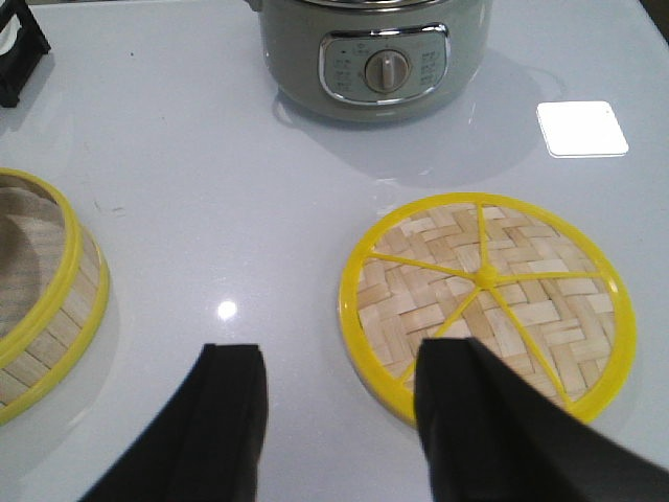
How far off is the woven lid near (x=491, y=298) from whoever took this picture in centimetres? A rough figure will do.

about 38 cm

Depth reading at point (x=348, y=92) in centimetres? A rough figure will do.

about 49 cm

Which of the two, point (x=500, y=344) or point (x=232, y=382), is further from the camera?

point (x=500, y=344)

How far does point (x=574, y=144) lie from the point of view of this shot in centimetres? A rough figure will do.

about 53 cm

In terms of depth, which comes first from the camera: point (x=310, y=233) or point (x=335, y=412)?

point (x=335, y=412)

Camera-to-point (x=350, y=361) range in centimetres? A rough figure will do.

about 40 cm

How far is point (x=350, y=361) away from the woven lid near (x=491, y=298) in centimetres? A rough figure will do.

about 12 cm

Using depth, how far is point (x=500, y=344) from point (x=348, y=92) in centimetres? A rough figure will do.

about 27 cm

